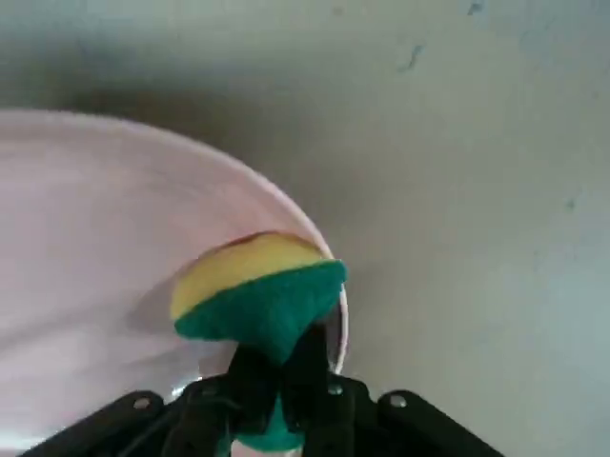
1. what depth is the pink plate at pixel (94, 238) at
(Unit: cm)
13.2 cm.
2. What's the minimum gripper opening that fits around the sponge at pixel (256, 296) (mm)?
59 mm.
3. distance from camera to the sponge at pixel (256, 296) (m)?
0.134 m.
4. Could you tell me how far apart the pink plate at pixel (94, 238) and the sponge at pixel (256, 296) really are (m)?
0.062 m.
